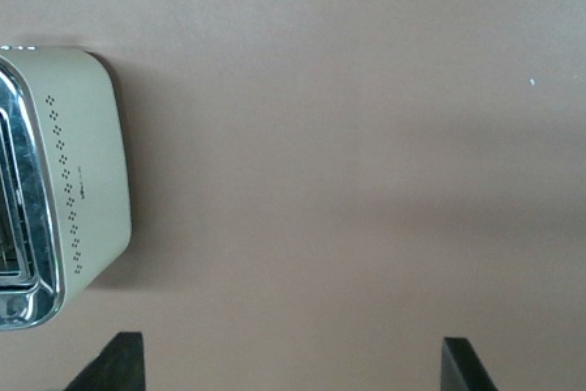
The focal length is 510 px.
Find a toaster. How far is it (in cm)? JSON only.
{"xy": [21, 124], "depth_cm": 41.1}
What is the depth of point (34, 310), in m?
0.454
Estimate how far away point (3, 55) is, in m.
0.415
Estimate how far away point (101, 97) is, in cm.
53.1
